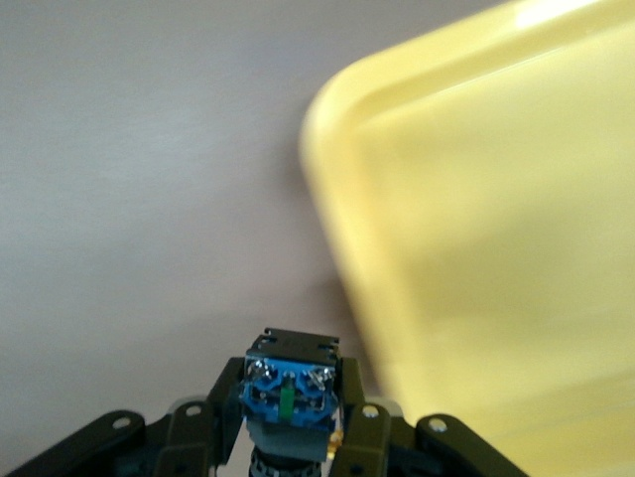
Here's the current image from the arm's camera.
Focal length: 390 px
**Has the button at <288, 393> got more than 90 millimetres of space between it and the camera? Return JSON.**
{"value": true}

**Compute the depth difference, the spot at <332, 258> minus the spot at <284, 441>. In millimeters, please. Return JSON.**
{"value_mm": 88}

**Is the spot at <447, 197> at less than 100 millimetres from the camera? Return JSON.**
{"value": false}

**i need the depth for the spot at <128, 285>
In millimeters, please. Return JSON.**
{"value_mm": 229}

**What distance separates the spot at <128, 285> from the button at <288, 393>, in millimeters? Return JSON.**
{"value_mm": 146}

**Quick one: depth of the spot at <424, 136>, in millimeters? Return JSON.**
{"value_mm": 200}

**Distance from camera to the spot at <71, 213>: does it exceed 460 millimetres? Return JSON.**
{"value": false}

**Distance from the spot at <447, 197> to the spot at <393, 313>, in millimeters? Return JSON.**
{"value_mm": 70}

